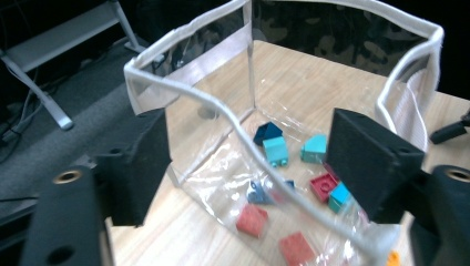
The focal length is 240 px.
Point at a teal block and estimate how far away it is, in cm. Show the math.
Pixel: (276, 152)
Edges: (273, 139), (279, 165)
Apparent span = √((279 − 273)² + (165 − 139)²) = 27 px
Actual span ≈ 4.0 cm
Depth = focal length × actual span / apparent span = 240 × 4.0 / 27 = 35.6 cm
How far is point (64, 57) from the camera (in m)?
1.88
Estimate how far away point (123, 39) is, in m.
2.13
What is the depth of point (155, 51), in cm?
23.1
